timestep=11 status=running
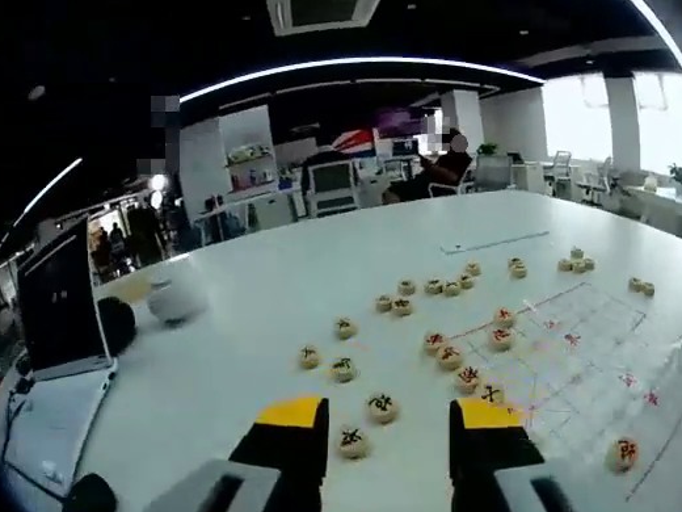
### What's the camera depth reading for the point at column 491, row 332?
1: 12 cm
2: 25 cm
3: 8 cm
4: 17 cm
2

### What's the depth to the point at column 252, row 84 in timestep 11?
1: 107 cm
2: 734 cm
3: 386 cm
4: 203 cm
3

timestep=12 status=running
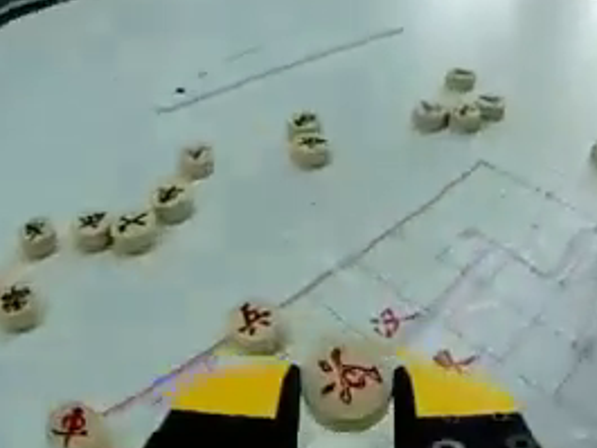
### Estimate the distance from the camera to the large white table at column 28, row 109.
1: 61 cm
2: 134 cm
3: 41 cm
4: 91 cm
3

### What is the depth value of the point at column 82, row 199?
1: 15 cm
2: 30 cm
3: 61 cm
2

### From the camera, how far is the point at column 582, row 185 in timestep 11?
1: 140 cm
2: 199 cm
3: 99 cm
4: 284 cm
4

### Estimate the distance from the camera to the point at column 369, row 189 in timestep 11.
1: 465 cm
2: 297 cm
2

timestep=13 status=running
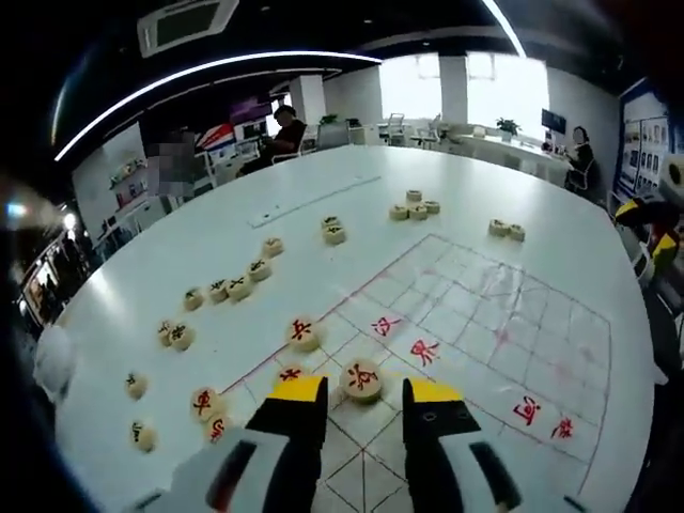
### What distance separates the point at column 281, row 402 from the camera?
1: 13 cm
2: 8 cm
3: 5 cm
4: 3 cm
2

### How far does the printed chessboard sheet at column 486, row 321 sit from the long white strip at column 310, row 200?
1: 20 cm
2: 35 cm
2

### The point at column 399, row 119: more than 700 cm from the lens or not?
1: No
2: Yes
1

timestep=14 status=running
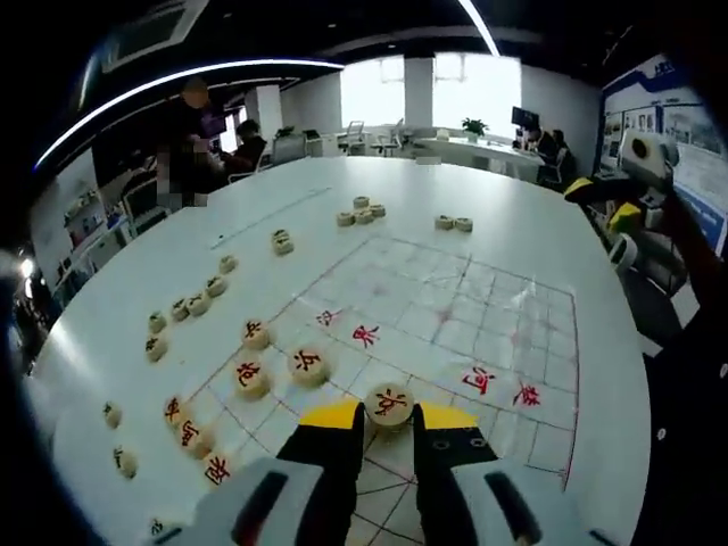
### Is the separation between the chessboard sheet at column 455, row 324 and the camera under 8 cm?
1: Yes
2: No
2

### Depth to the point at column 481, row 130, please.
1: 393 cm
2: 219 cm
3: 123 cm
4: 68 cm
2

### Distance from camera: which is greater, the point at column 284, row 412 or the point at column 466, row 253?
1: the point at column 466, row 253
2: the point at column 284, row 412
1

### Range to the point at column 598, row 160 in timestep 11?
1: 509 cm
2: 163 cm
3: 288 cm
3

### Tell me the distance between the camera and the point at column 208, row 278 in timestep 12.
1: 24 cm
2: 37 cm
1

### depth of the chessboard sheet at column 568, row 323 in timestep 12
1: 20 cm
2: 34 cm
1

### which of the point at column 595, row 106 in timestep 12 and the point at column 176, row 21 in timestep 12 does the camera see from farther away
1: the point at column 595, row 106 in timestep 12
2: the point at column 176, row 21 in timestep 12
2

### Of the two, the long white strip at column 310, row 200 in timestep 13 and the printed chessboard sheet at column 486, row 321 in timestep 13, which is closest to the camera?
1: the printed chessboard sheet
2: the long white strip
1

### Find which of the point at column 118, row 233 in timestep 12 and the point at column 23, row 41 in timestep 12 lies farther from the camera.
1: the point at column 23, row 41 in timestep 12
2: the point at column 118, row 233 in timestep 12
1

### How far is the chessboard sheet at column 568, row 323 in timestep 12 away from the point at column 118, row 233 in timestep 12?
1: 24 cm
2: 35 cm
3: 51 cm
1

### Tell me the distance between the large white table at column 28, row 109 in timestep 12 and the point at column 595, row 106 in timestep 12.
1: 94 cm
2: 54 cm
2

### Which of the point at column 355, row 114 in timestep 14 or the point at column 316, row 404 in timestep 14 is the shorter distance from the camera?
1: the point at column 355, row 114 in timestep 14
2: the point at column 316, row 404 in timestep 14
2

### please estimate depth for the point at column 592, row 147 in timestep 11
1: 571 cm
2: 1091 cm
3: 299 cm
3

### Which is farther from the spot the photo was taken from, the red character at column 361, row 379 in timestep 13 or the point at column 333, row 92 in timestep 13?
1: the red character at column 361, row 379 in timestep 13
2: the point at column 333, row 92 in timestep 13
2

